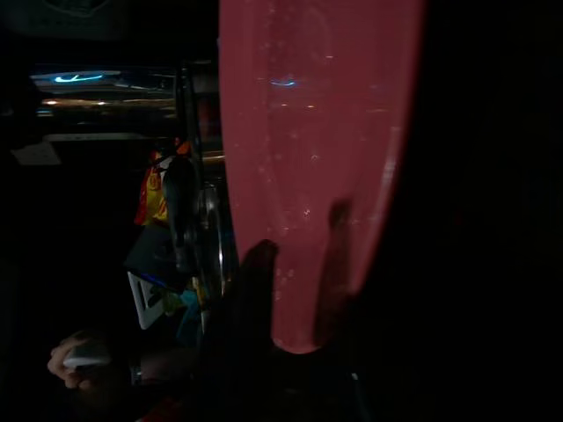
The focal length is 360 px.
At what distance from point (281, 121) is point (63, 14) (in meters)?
0.281

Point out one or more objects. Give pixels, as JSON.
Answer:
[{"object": "plate", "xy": [308, 132]}]

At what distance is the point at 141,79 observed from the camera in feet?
1.207

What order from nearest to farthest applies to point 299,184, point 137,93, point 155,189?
point 299,184, point 137,93, point 155,189

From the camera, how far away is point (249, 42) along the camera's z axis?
185 mm

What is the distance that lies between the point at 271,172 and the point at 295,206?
26 mm

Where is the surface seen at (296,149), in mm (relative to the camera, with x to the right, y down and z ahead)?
(6, -29, 181)

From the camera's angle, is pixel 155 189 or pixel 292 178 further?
pixel 155 189

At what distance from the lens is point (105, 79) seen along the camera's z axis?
0.360m

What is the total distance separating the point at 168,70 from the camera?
14.63 inches

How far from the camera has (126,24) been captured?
341mm

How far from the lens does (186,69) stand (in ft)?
1.133

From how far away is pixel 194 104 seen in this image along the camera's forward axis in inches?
13.37

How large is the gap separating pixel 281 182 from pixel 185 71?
218mm

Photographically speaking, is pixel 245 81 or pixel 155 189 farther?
pixel 155 189

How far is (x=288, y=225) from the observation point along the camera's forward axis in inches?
7.57

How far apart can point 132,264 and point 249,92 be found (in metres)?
0.603

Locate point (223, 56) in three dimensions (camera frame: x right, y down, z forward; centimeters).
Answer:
(-3.4, -8.5, 20.0)
